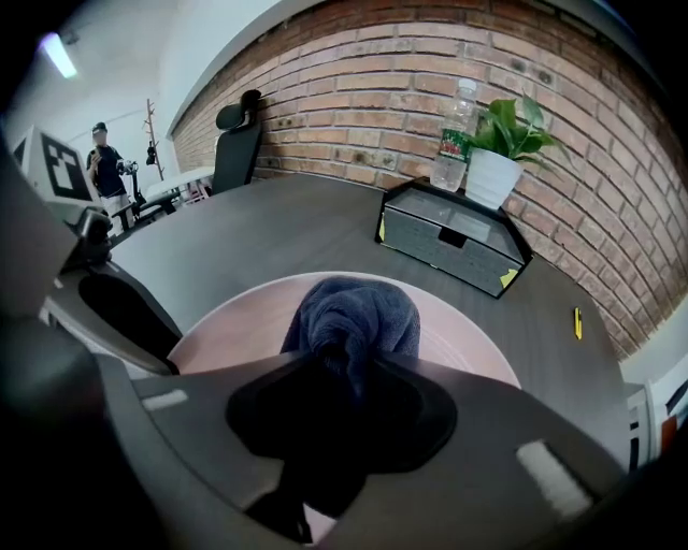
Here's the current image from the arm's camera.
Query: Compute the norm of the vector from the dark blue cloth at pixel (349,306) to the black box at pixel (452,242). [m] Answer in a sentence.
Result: From the dark blue cloth at pixel (349,306) to the black box at pixel (452,242) it is 0.160 meters.
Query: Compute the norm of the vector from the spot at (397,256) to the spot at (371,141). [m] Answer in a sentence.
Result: From the spot at (397,256) to the spot at (371,141) it is 0.409 meters.
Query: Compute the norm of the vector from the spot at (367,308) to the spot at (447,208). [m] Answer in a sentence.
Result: From the spot at (367,308) to the spot at (447,208) it is 0.235 meters.
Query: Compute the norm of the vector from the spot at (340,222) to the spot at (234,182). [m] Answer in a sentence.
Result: From the spot at (340,222) to the spot at (234,182) it is 0.630 meters.
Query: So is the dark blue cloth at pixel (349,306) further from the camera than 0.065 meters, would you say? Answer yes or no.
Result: Yes.
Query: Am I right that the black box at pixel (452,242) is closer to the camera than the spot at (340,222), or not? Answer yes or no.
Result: Yes.
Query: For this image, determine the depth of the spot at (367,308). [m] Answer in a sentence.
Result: From the viewpoint of this photo, the spot at (367,308) is 0.106 meters away.
